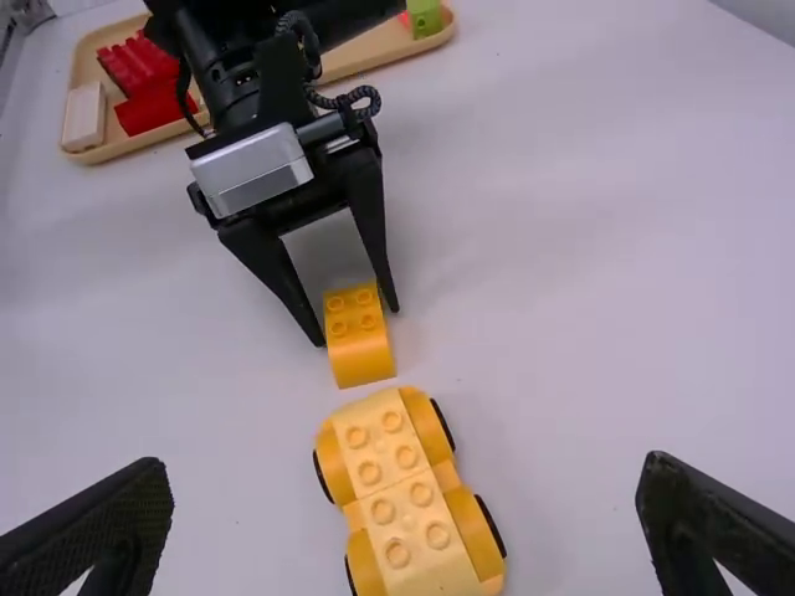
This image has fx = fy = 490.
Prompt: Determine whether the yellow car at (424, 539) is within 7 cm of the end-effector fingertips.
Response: no

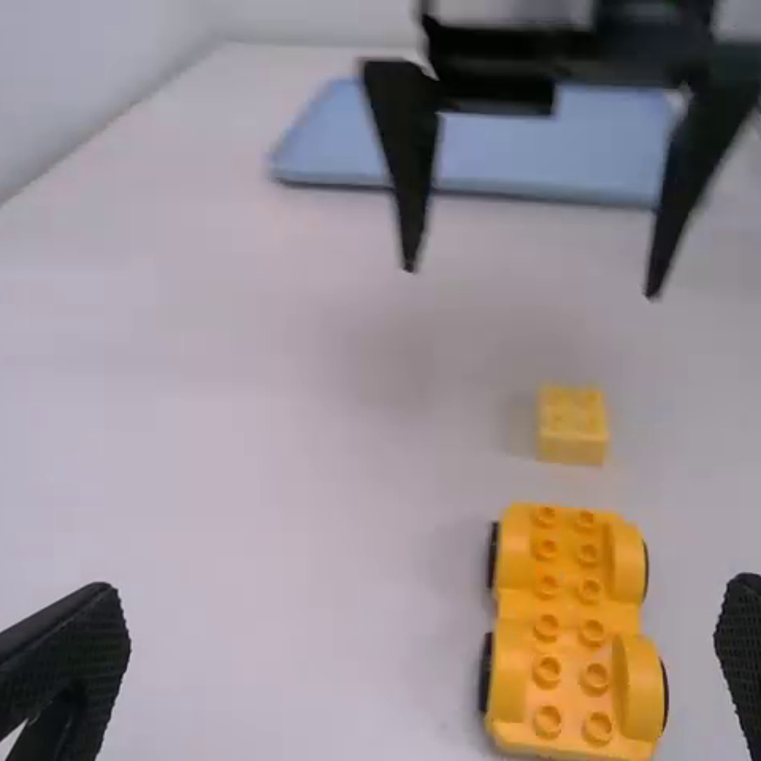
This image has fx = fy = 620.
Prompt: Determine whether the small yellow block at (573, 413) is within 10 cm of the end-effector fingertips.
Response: no

